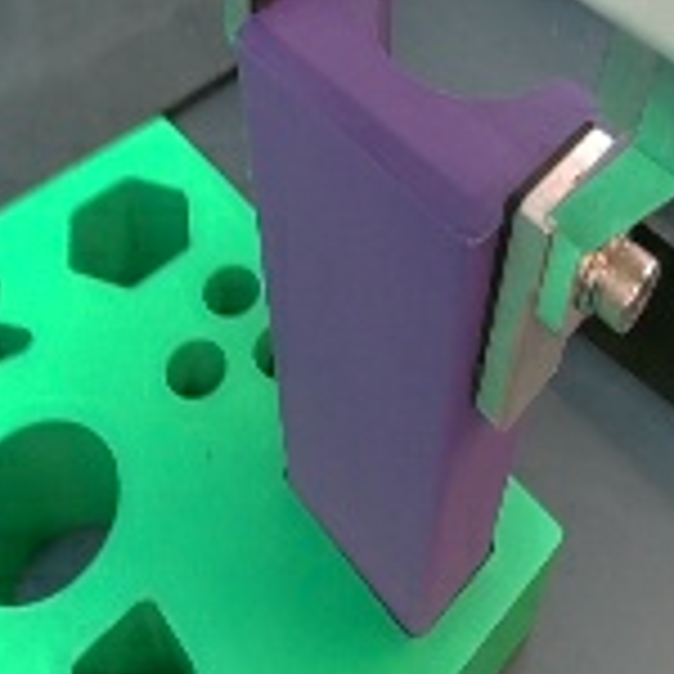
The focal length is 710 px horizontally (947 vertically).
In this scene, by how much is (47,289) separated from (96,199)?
0.156 ft

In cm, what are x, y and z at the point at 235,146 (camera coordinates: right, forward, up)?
(-5.8, 41.4, 8.2)

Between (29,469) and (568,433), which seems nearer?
(29,469)

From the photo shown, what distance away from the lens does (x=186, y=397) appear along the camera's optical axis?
0.277 m

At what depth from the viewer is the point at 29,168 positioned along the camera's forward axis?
1.218 ft

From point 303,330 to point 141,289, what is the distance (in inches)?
5.30

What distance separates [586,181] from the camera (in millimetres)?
102

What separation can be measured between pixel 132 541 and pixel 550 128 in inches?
6.42

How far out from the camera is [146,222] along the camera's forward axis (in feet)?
1.090

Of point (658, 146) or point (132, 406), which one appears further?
point (132, 406)

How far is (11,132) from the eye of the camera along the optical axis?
14.46 inches

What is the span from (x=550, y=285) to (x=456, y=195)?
0.018 meters

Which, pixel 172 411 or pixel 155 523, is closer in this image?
pixel 155 523

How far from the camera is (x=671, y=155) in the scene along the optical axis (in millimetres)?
93

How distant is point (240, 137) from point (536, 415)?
213 mm

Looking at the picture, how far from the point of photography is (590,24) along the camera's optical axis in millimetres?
489

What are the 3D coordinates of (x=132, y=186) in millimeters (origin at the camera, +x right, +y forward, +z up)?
(-92, 322, 51)

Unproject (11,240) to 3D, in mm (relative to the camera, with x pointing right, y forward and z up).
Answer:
(-136, 297, 30)

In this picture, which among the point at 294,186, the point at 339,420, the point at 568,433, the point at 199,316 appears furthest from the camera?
the point at 568,433

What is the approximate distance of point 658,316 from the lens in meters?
0.302

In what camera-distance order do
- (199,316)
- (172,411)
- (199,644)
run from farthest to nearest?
1. (199,316)
2. (172,411)
3. (199,644)

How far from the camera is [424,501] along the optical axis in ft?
0.514

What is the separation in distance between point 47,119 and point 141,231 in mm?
88
